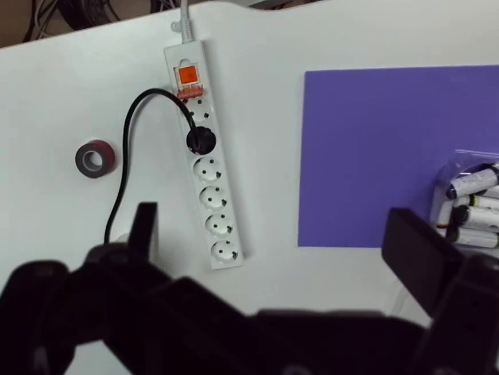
(1) Would a 8.3 centimetres slot accommodate the red-black tape roll widthwise? Reply YES or NO.
Solution: YES
(2) Work out how far the red-black tape roll is from the camera's viewpoint. Report lengths in cm.
Solution: 59.3 centimetres
